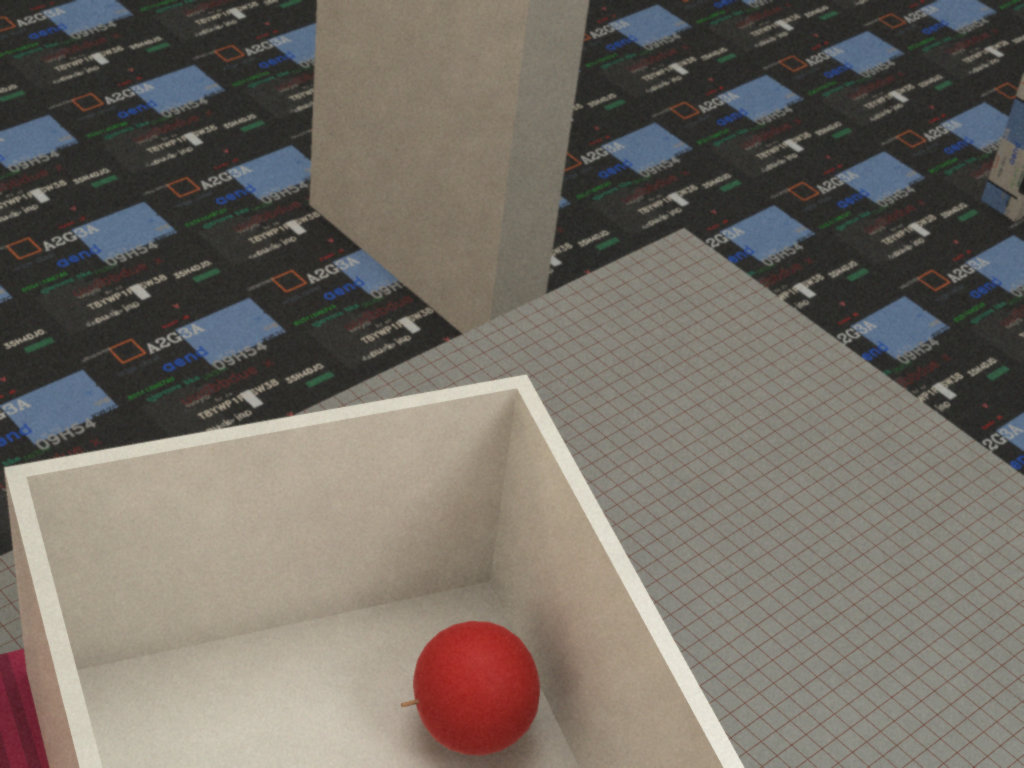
ok so the spot at pixel 463,198 and the spot at pixel 92,578, which one is further away from the camera in this shot
The spot at pixel 463,198 is farther.
Quick one: the spot at pixel 239,25 or the spot at pixel 467,679, which is farther out from the camera?
Looks like the spot at pixel 239,25.
How far is the spot at pixel 141,444 from where the picture was taken in cm?
It's 102.0 cm away.
Please report the distance between the lens and the spot at pixel 5,536. In cm, please.
The depth is 237.2 cm.
Report the depth value at the spot at pixel 121,616. In cm, please.
109.3 cm or so.
What is the true 3D distance from the spot at pixel 5,536 to the spot at pixel 239,25 in cm?
Somewhere around 126.8 cm.
